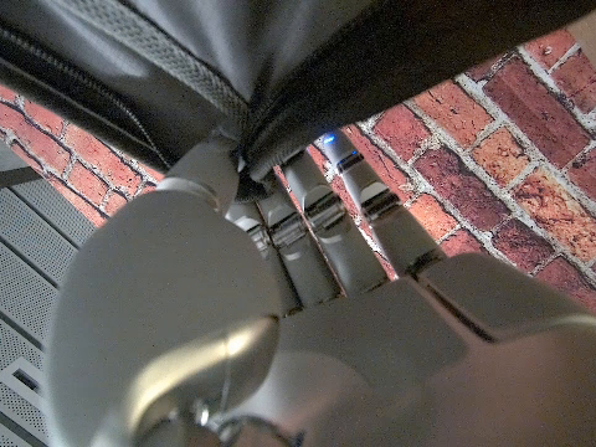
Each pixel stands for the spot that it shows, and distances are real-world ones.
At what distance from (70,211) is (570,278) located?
185.2 cm

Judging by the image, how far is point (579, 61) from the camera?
41.2 centimetres

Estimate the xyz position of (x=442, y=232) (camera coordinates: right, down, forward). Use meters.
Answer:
(0.268, 0.017, 0.521)

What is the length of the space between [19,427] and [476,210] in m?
1.392

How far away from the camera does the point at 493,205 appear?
1.614 feet

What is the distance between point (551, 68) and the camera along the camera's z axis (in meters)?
0.423

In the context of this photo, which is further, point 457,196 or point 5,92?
point 5,92

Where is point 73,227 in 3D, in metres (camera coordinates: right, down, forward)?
(-1.110, 0.021, 1.334)

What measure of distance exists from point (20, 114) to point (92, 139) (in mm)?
164

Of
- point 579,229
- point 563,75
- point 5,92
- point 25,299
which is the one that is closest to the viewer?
point 563,75

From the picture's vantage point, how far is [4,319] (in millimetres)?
961

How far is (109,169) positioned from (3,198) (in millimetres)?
1083

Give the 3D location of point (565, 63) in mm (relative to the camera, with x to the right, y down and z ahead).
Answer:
(386, -211, 417)

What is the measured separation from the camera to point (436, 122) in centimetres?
46.4

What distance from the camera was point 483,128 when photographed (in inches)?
18.09

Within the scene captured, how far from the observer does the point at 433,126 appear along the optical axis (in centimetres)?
46.7

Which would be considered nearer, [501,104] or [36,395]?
[501,104]

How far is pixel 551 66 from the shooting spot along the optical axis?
42.1cm

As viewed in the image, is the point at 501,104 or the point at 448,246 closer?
the point at 501,104

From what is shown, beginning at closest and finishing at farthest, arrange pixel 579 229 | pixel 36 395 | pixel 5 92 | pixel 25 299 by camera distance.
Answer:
1. pixel 579 229
2. pixel 5 92
3. pixel 36 395
4. pixel 25 299

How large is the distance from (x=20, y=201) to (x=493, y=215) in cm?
176.9

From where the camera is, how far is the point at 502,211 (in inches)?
19.40

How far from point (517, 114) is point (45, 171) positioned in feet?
3.033
